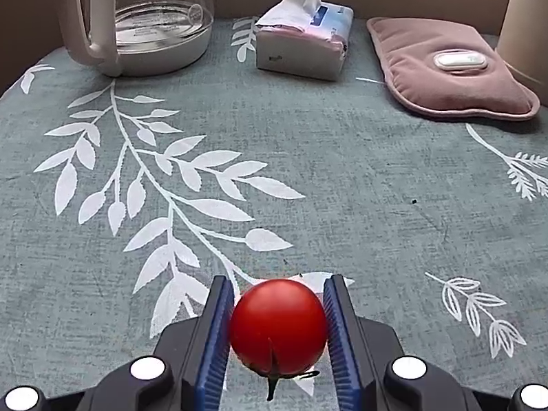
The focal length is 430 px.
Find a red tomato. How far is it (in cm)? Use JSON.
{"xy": [277, 332], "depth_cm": 10.0}
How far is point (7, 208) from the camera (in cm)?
26.6
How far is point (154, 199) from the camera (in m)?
0.290
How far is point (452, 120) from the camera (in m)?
0.387
